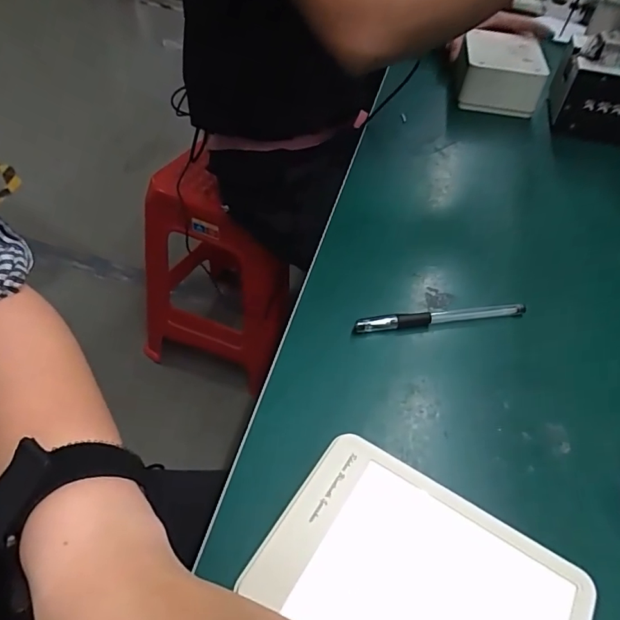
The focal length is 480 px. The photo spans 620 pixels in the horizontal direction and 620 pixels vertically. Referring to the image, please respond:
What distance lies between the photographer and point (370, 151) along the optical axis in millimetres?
571

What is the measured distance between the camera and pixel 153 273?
3.583 ft

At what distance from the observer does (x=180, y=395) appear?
3.991 ft

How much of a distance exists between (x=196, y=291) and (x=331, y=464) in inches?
48.70

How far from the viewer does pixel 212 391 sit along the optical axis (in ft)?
3.889

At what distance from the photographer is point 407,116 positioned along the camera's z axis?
64.3 cm

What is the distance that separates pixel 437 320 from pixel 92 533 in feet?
0.966

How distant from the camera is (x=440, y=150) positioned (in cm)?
59.5

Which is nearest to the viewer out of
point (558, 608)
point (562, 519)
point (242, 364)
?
point (558, 608)

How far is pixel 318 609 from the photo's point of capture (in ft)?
0.696

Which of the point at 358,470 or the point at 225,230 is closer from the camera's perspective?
the point at 358,470

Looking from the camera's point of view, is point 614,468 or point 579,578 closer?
point 579,578

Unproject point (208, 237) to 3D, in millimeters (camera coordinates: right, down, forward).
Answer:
(-196, -140, 935)

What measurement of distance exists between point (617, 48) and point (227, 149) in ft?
1.799

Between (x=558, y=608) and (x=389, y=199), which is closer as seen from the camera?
(x=558, y=608)

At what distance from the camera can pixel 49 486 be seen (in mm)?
191

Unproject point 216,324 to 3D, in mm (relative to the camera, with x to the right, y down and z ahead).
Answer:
(-209, 32, 1081)

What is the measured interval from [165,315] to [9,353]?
86.5 cm

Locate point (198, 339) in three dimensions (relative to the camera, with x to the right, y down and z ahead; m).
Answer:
(-0.261, 0.070, 1.134)

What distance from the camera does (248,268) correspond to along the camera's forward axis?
0.900m

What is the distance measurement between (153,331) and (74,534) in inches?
41.03

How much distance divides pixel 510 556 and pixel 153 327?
1044mm

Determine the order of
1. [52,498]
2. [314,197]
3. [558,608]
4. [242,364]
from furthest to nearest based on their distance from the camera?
[242,364] > [314,197] > [558,608] > [52,498]
